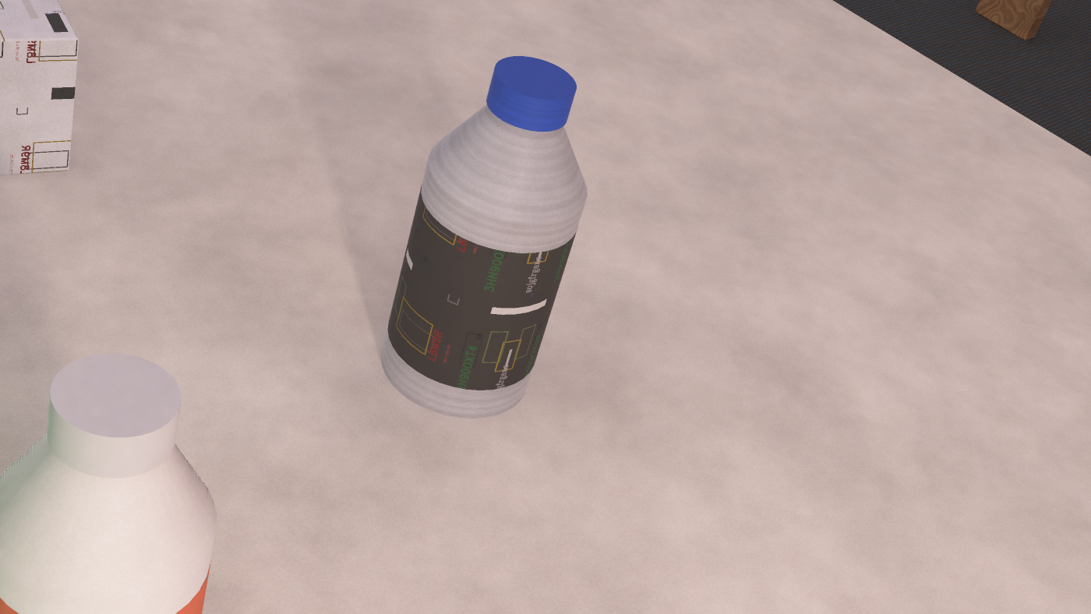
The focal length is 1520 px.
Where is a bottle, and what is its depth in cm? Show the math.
Pixel: (488, 248)
Edges: (434, 412), (543, 60)
Size in the image = sqrt((543 - 434)^2 + (412 - 60)^2) = 368 px
Actual size ≈ 14.3 cm
Distance = focal length * actual size / size in the image = 1520 * 14.3 / 368 = 59.1 cm
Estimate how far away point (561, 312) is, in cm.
66.6
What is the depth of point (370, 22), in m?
0.837
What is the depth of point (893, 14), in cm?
304.8
